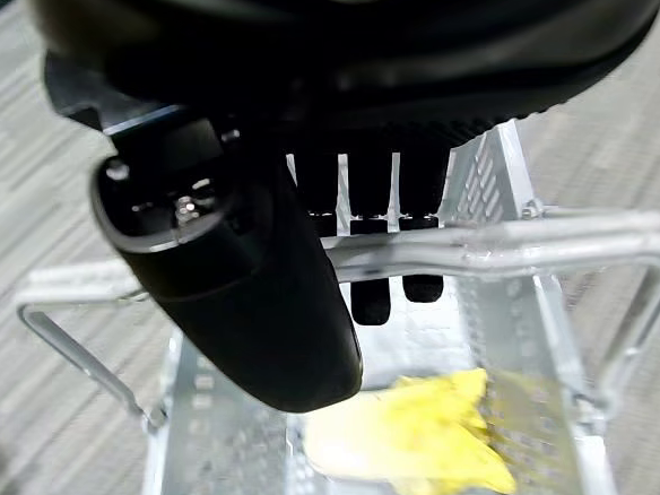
The surface at (326, 260) is at a depth of 7.5 cm.
The scene depth at the surface at (619, 250) is 9.3 cm.
Of the surface at (607, 329) and the surface at (141, 109), the camera is closer to the surface at (141, 109).
